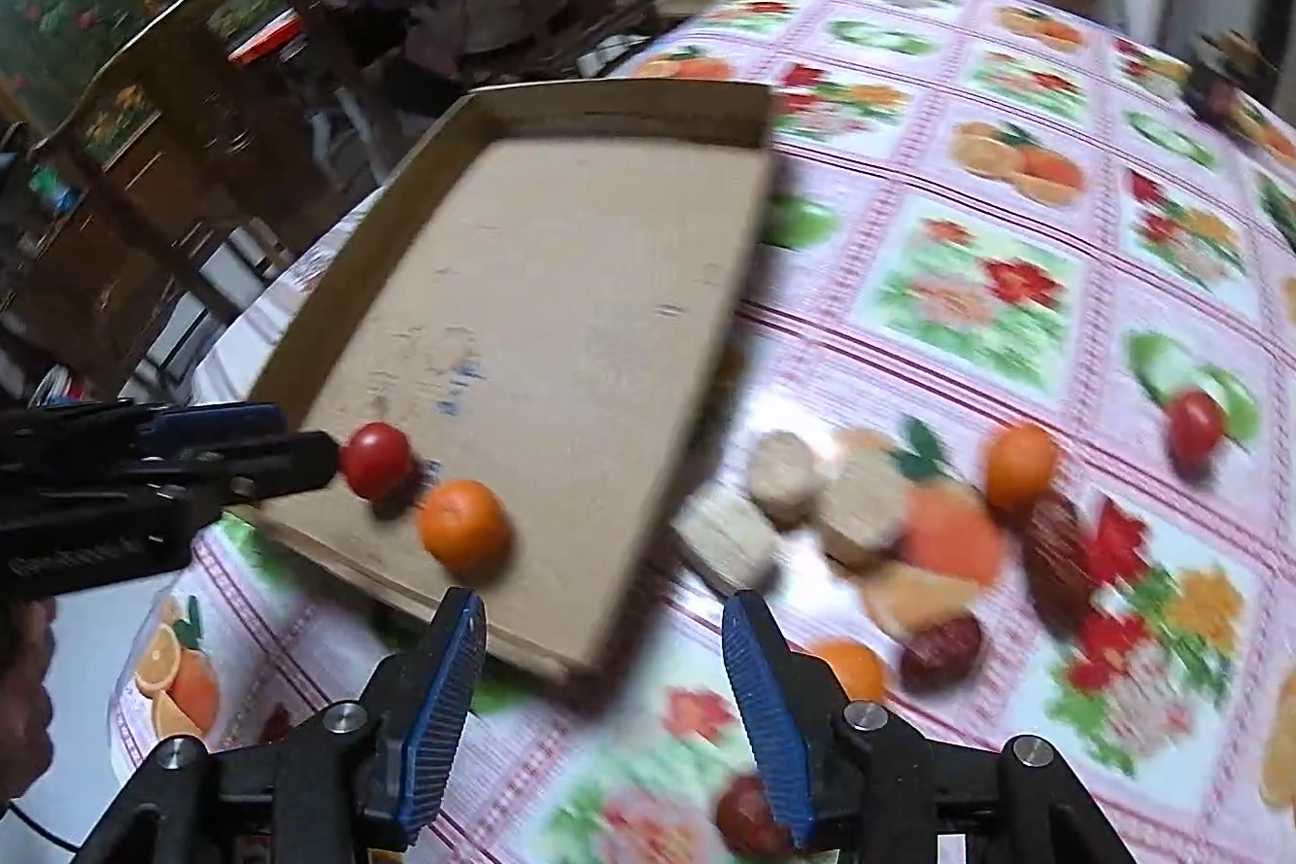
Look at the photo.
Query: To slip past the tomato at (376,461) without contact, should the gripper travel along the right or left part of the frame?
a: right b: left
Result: a
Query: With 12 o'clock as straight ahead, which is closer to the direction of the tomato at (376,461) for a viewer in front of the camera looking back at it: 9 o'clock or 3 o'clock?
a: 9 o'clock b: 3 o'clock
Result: b
